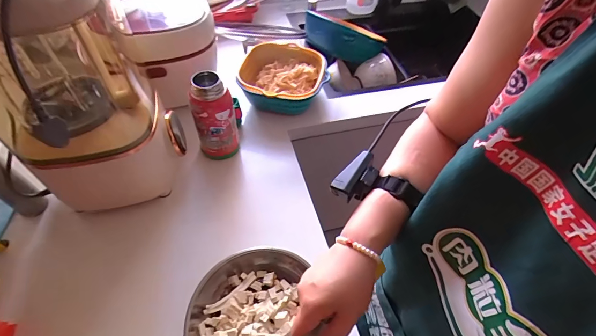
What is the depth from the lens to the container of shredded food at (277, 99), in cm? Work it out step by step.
Edge pixels: (235, 79), (325, 79)
Real size parallel to the image plane ≈ 23.0 cm
Size in pixels = 325 - 235 = 90 px
Focal length ≈ 310 px
Depth = focal length × real size / size in pixels = 310 × 23.0 / 90 = 79.2 cm
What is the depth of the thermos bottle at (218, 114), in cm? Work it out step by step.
Edge pixels: (204, 70), (228, 158)
Real size parallel to the image plane ≈ 18.2 cm
Size in pixels = √((228 - 204)² + (158 - 70)²) = 91 px
Depth = focal length × real size / size in pixels = 310 × 18.2 / 91 = 62.0 cm
